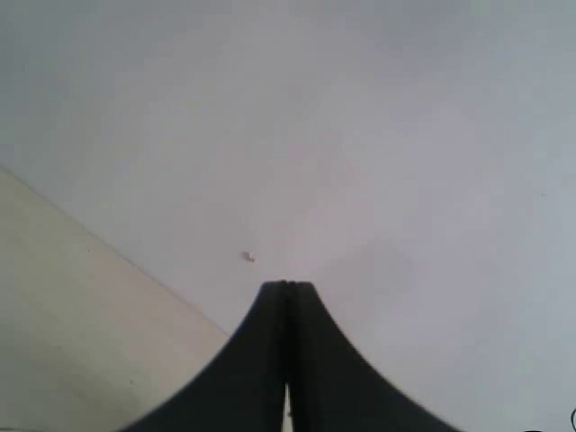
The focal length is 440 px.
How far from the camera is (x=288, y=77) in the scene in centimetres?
58.9

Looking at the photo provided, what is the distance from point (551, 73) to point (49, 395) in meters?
0.689

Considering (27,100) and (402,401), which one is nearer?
(402,401)

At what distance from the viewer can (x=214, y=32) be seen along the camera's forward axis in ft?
1.860

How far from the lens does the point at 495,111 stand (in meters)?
0.617

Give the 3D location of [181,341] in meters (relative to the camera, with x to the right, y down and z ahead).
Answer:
(-0.143, 0.198, 0.606)

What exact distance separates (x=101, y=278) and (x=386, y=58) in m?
0.472

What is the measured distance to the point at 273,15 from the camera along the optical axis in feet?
1.843

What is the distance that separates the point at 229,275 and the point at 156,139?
232mm

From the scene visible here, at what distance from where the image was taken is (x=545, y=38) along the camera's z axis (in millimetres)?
587

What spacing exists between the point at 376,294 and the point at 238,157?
31.1 centimetres

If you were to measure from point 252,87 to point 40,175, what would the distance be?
317 millimetres

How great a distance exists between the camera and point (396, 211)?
662 millimetres

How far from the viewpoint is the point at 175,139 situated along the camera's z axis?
0.610 metres

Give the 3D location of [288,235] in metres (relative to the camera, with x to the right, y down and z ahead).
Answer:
(0.003, 0.059, 0.666)

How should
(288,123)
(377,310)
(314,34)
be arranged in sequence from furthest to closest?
(377,310)
(288,123)
(314,34)

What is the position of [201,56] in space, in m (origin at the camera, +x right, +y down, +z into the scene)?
(-0.110, -0.181, 0.575)

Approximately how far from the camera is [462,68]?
0.595 meters

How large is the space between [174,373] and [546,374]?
642mm

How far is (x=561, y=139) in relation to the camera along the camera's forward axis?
635 millimetres

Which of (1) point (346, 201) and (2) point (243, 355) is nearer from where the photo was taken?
(2) point (243, 355)

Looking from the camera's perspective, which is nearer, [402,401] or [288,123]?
[402,401]

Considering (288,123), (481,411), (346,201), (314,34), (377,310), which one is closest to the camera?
(314,34)
